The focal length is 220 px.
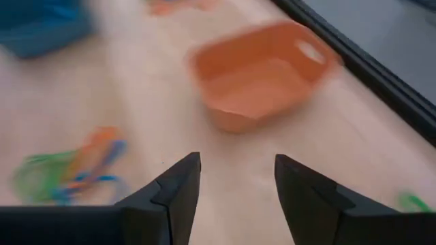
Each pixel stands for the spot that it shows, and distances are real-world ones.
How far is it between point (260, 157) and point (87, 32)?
337mm

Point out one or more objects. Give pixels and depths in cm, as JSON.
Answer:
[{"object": "orange basket", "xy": [262, 75], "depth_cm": 30.2}]

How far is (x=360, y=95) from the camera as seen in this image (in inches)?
11.15

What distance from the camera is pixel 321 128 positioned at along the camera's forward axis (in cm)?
26.1

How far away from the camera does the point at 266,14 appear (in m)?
0.379

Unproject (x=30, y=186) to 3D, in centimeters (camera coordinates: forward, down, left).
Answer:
(23.3, 6.8, 20.1)

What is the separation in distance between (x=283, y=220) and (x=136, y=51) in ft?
1.005

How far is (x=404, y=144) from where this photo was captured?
24.8 cm

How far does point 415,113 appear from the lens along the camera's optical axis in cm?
25.1

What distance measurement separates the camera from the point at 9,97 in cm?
29.8

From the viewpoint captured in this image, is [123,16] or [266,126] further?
[123,16]

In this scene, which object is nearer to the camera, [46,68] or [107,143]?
[107,143]

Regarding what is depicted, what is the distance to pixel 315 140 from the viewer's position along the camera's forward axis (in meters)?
0.253

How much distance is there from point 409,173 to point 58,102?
42.7cm

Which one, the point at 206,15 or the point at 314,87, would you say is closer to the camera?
the point at 314,87

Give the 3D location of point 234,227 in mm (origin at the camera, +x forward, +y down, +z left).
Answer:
(209, 99, -15)

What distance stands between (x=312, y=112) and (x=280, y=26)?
116mm

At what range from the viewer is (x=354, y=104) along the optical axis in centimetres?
27.7
